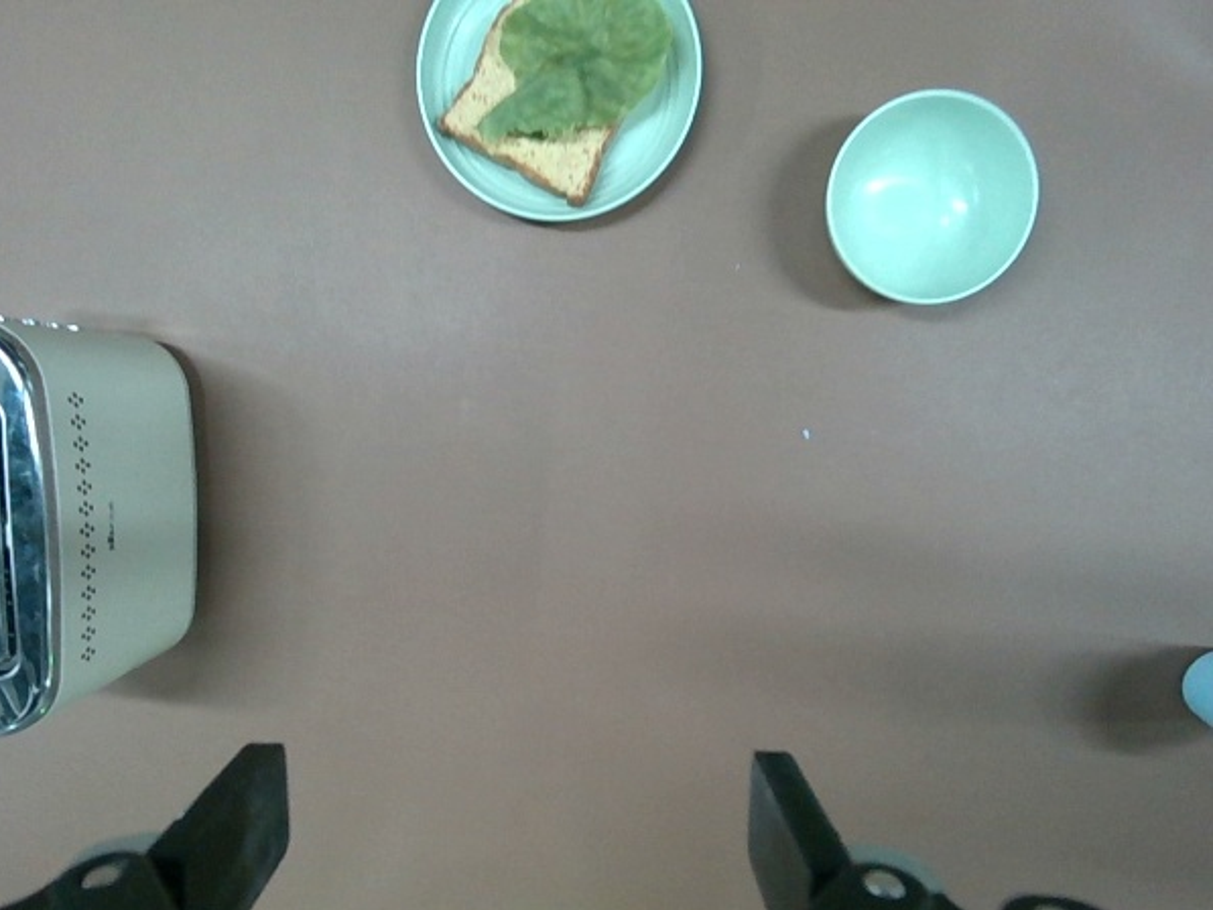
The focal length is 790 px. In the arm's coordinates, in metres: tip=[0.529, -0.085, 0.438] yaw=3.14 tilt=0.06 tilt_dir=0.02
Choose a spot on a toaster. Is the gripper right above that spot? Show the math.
Toaster: pixel (55, 476)
Spot straight below the gripper: (594, 525)
Error right in the picture ≈ -0.304 m
Error up in the picture ≈ 0.055 m
Picture right, in the arm's axes = (cos(yaw), sin(yaw)) = (cos(3.14), sin(3.14)) = (-1.000, 0.002)
Picture up, in the arm's axes = (-sin(yaw), cos(yaw)) = (-0.002, -1.000)
Move = error right × picture right + error up × picture up = -0.304 × (-1.000, 0.002) + 0.055 × (-0.002, -1.000) = (0.304, -0.056) m
Target = tip + move = (0.529, -0.085) + (0.304, -0.056) = (0.833, -0.141) m
Distance to move = √(0.304² + (-0.056)²) = 0.309 m
Lined up (within 0.02 m)? 0.309 ≥ 0.02, so no
